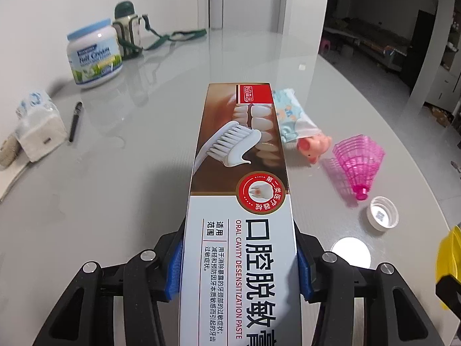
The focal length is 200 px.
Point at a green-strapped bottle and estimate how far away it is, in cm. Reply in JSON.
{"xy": [127, 29], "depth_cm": 45.2}
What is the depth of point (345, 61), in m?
3.094
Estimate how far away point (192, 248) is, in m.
0.086
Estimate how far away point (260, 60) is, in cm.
48.8
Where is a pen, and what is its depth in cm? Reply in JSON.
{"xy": [75, 121], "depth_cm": 27.8}
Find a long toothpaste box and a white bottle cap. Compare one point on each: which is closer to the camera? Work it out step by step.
Long toothpaste box: at (239, 209), depth: about 9.8 cm
White bottle cap: at (384, 213), depth: about 18.9 cm
Comparison: 9.8 < 18.9
Closer: long toothpaste box
